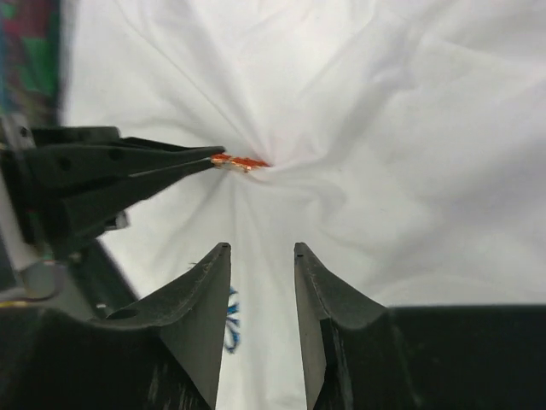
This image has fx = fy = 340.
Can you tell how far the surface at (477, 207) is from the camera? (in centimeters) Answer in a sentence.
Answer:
The distance between the lens and the surface at (477, 207) is 19.8 cm.
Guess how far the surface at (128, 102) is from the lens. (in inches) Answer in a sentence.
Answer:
From the viewpoint of this photo, the surface at (128, 102) is 16.2 in away.
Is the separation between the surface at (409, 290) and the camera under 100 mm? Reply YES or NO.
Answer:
NO
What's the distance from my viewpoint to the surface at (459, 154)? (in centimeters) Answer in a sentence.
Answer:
In camera coordinates, the surface at (459, 154) has a depth of 19.9 cm.
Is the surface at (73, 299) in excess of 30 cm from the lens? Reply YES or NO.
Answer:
YES
